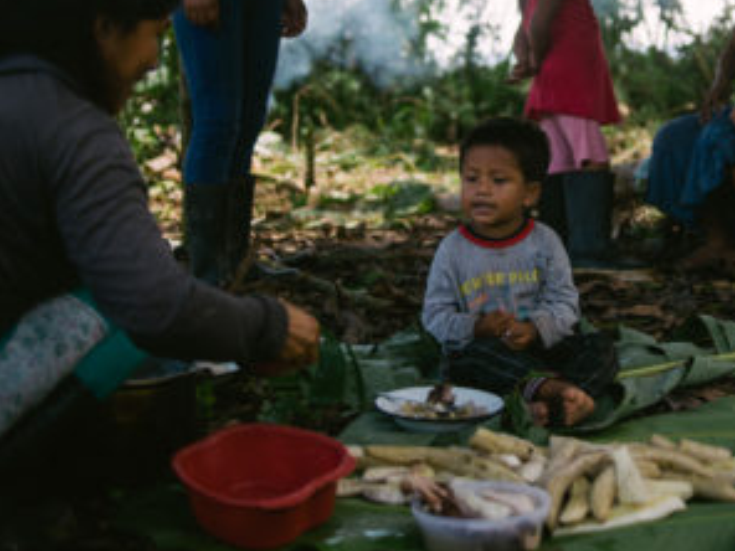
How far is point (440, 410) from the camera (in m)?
2.700
